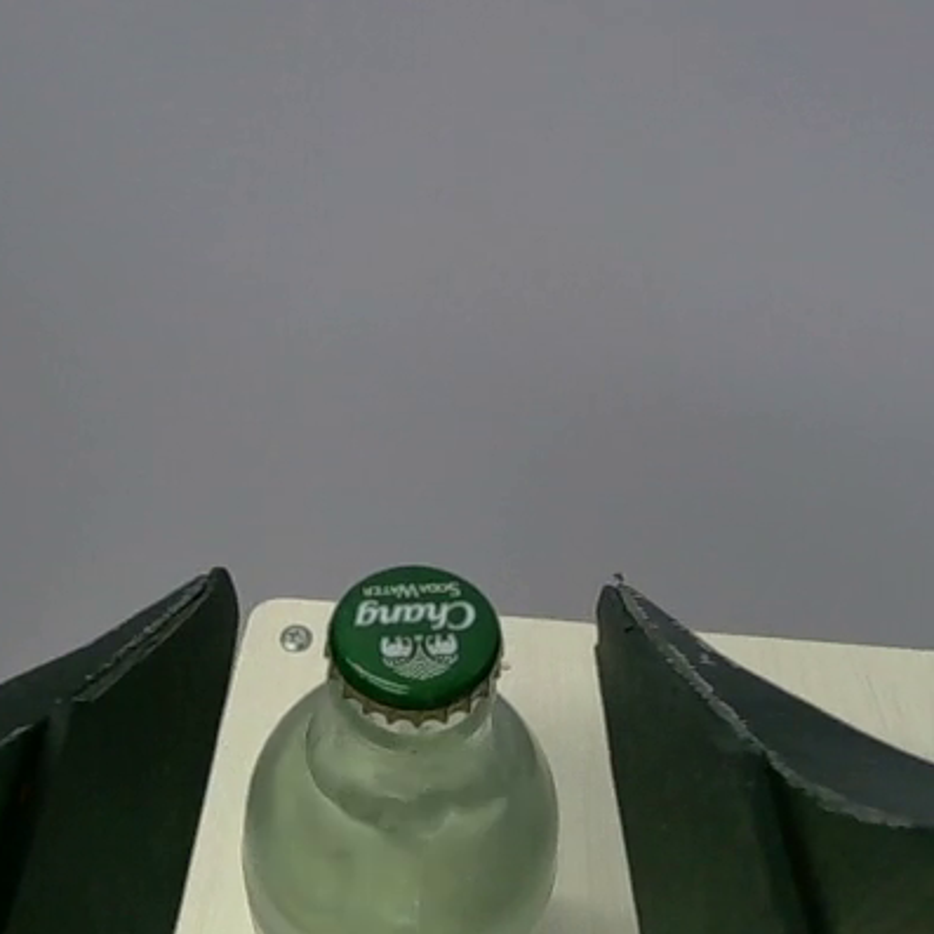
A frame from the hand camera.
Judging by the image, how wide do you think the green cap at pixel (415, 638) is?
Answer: around 1.0 inches
